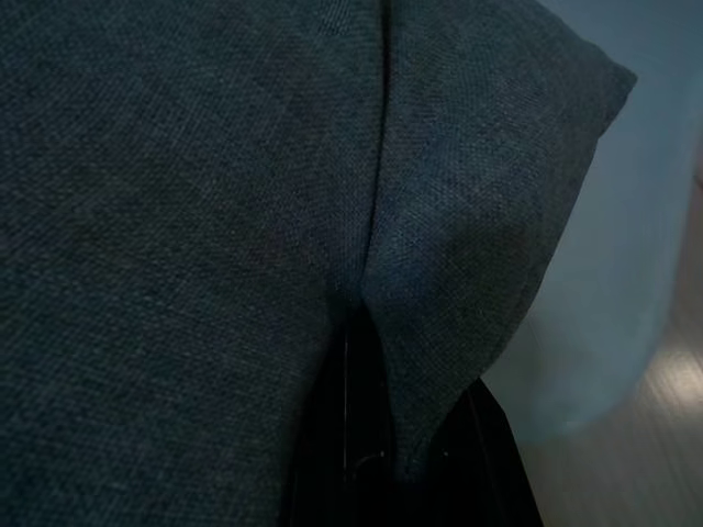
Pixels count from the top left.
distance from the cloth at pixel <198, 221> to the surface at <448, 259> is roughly 0.040 m
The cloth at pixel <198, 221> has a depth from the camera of 0.066 m.
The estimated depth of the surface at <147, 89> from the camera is 0.067 m.
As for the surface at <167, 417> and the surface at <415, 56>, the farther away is the surface at <415, 56>.
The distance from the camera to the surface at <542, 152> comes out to 0.083 m.
